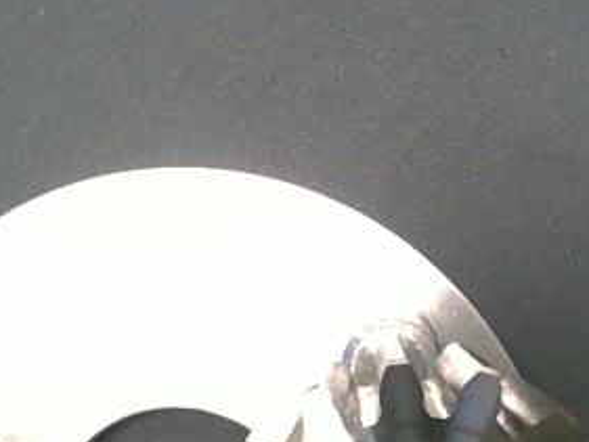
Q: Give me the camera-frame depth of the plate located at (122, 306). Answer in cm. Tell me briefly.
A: About 14.4 cm.
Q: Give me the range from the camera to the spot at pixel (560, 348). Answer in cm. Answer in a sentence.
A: The spot at pixel (560, 348) sits about 14.2 cm away.
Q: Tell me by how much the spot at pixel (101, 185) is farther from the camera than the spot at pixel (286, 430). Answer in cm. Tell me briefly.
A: Close to 6.8 cm.
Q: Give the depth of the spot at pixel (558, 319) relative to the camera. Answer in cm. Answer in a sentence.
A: It's 14.2 cm away.
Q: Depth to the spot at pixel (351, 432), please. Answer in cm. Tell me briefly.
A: Estimated at 7.6 cm.
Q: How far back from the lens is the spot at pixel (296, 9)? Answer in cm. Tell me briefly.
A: Close to 15.1 cm.
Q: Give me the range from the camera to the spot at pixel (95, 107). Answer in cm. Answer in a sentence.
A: It's roughly 15.4 cm from the lens.
